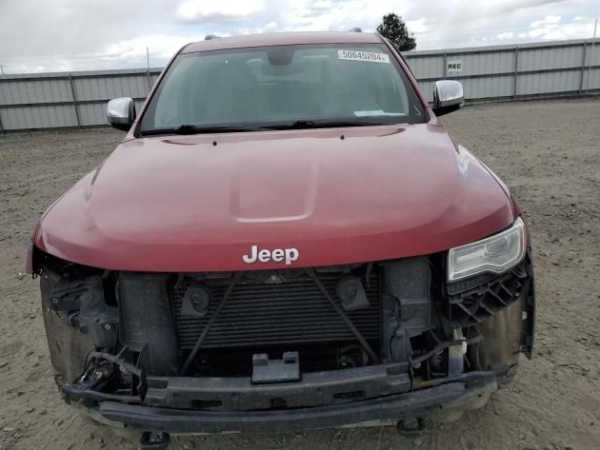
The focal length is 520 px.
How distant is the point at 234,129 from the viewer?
2702mm

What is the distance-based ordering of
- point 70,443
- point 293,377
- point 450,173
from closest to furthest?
point 293,377
point 450,173
point 70,443

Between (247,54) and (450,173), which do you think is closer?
(450,173)

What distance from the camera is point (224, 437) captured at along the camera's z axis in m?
2.33

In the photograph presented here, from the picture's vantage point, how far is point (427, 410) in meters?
1.68

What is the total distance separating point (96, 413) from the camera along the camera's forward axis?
1.78 meters

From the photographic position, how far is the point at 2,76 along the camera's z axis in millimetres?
18148

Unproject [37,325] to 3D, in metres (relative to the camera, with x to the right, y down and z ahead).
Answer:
(-1.74, 0.67, 3.47)

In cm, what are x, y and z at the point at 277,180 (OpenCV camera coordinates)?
(-8, -17, 195)

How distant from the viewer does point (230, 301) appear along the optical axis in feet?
6.14

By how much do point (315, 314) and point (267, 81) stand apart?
5.44 feet

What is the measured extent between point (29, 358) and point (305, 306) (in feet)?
6.82

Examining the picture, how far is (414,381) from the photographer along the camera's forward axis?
5.77 ft

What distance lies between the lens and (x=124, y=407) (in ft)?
5.58

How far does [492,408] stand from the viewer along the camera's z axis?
2.43 metres

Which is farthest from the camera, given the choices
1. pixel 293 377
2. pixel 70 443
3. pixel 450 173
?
pixel 70 443

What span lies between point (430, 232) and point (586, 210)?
4.34 meters

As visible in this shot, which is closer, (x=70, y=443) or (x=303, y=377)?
(x=303, y=377)

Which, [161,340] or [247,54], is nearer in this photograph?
[161,340]

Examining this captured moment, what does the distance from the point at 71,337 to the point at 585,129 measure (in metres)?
12.2

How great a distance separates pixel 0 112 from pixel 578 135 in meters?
18.2

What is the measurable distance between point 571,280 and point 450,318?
2375 millimetres

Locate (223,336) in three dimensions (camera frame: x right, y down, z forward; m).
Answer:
(-0.28, 0.41, 1.92)
